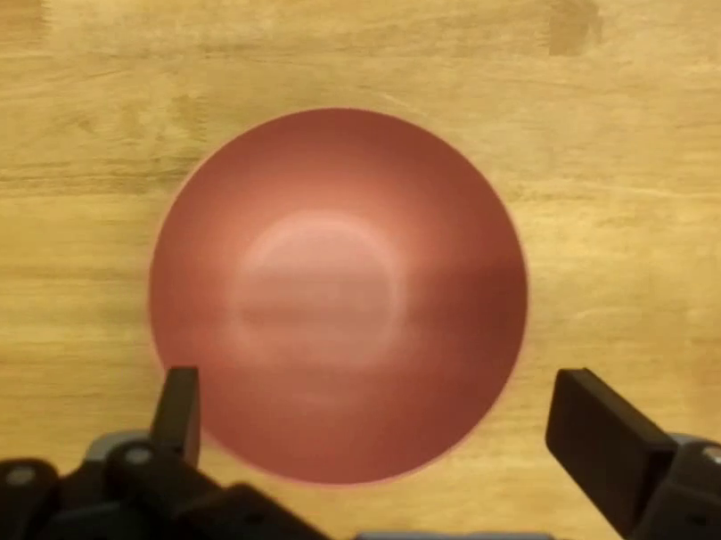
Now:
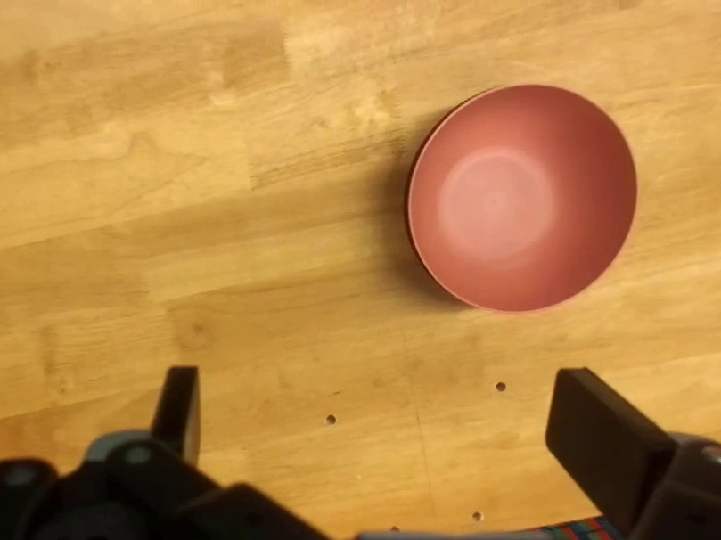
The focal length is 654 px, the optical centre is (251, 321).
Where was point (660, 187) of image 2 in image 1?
[578, 329]
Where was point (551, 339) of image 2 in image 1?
[388, 522]
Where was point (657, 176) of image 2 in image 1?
[575, 312]
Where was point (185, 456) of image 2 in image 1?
on the gripper
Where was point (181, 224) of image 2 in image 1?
out of view
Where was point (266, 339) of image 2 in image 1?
out of view
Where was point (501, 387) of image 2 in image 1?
out of view
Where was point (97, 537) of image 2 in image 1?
on the gripper
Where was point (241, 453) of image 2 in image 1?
out of view
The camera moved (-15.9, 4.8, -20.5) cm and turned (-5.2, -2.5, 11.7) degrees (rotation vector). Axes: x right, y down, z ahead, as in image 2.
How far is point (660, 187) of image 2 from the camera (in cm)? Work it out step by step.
Match in image 1: (578, 329)
Lens distortion: small
Without the rotation = (578, 329) rotated by (5.2, 2.5, -11.7) degrees = (606, 198)
Disparity in x = 606 - 660 = -54 px
Pixels from centre = 606 - 251 = 355 px
Depth = (focal length × move right - pixels from centre × move ahead) / disparity = (654 × (-15.9) - 355 × (-20.5)) / (-54) = (-10398.6 - (-7277.5)) / (-54) = -3121.1 / (-54) = 57.8 cm
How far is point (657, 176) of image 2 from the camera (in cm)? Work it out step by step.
Match in image 1: (575, 312)
Lens distortion: small
Without the rotation = (575, 312) rotated by (5.2, 2.5, -11.7) degrees = (600, 181)
Disparity in x = 600 - 657 = -57 px
Pixels from centre = 600 - 251 = 349 px
Depth = (focal length × move right - pixels from centre × move ahead) / disparity = (654 × (-15.9) - 349 × (-20.5)) / (-57) = (-10398.6 - (-7154.5)) / (-57) = -3244.1 / (-57) = 56.9 cm
